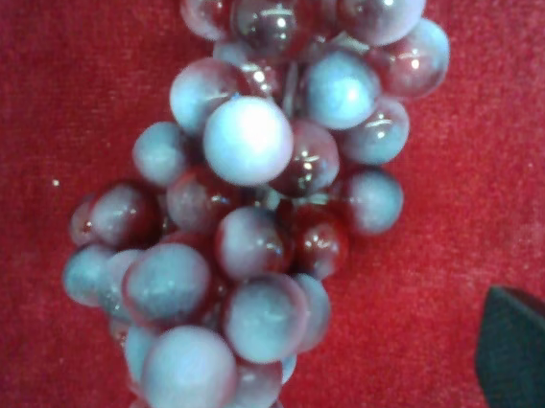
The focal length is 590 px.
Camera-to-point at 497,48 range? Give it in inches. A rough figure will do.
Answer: 7in
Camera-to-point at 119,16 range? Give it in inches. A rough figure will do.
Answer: 8in
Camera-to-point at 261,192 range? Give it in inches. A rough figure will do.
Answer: 6in
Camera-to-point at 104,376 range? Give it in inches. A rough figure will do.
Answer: 8in
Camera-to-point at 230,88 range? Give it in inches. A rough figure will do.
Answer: 6in
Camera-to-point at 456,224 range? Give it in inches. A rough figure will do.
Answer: 7in
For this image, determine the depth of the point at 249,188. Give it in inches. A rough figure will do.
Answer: 6in
